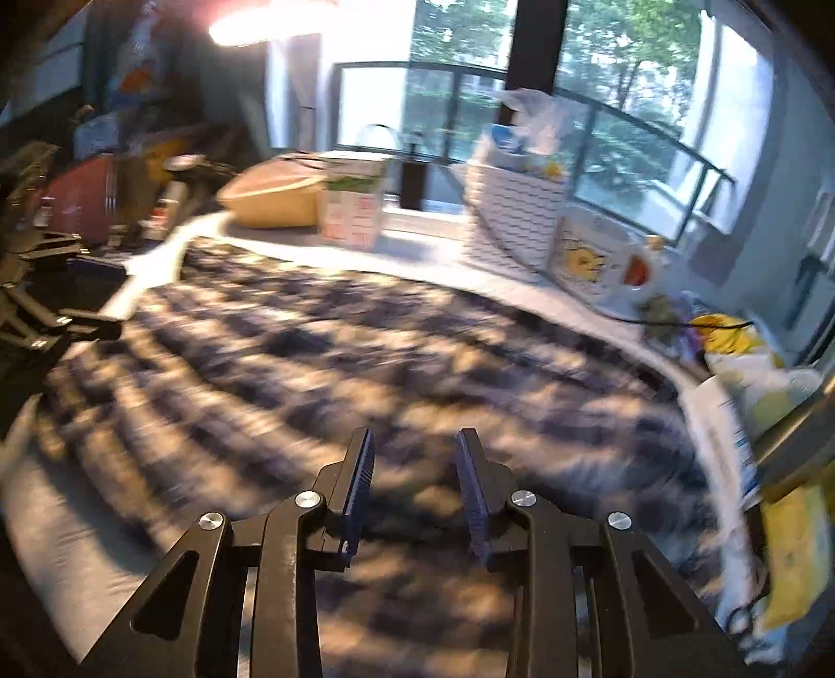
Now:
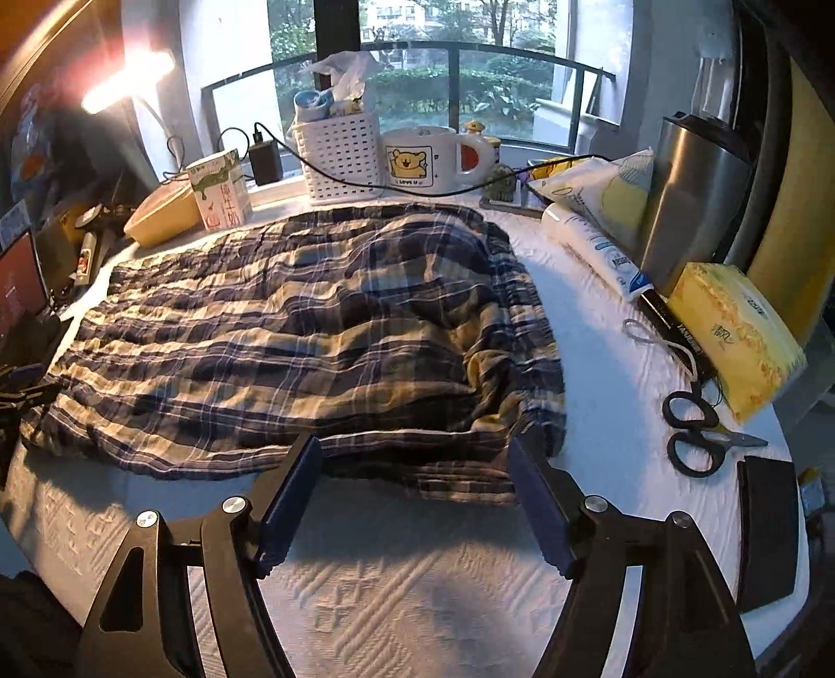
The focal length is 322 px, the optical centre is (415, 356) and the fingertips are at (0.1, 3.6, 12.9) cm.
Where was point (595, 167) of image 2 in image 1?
[769, 367]
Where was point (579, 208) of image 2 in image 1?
[736, 393]
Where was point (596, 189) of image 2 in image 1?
[763, 389]
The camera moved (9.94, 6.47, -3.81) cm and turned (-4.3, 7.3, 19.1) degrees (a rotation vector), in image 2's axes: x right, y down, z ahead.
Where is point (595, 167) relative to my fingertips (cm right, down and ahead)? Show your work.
In image 1: (769, 367)
Lens distortion: too large to triangulate
Depth ≈ 20.1 cm
Right of the camera ≈ 14.9 cm
Down from the camera ≈ -15.7 cm
Offset = (right, down, depth) − fingertips = (14.9, -15.7, 20.1) − (0.1, 3.6, 12.9) = (14.8, -19.3, 7.2) cm
Between the fingers? no
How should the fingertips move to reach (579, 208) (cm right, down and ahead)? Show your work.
In image 1: (736, 393)
Lens distortion: too large to triangulate
Depth ≈ 23.8 cm
Right of the camera ≈ 14.6 cm
Down from the camera ≈ -13.3 cm
Offset = (right, down, depth) − fingertips = (14.6, -13.3, 23.8) − (0.1, 3.6, 12.9) = (14.5, -16.9, 10.9) cm
Between the fingers? no
